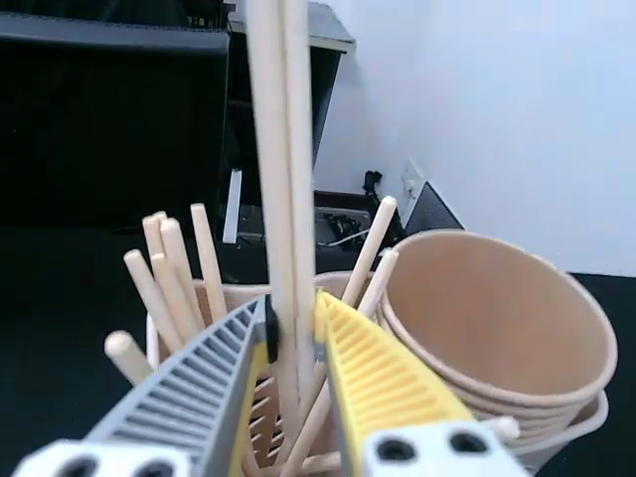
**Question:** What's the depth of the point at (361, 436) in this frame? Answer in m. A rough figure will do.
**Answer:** 0.08

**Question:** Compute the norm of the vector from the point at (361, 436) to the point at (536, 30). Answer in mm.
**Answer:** 1287

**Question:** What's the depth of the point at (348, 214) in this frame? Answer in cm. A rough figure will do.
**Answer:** 196

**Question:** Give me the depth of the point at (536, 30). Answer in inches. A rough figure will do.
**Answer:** 44

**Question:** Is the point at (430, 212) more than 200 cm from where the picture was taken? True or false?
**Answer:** False

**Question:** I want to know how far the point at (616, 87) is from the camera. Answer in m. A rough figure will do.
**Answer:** 0.90

